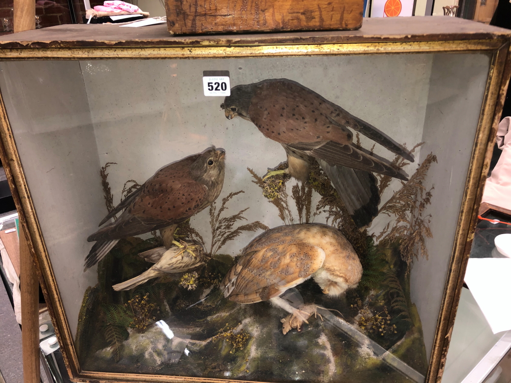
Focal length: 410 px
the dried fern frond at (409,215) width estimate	70 millimetres
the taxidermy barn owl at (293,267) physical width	146 millimetres
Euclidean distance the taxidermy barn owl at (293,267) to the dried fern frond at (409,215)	180 millimetres
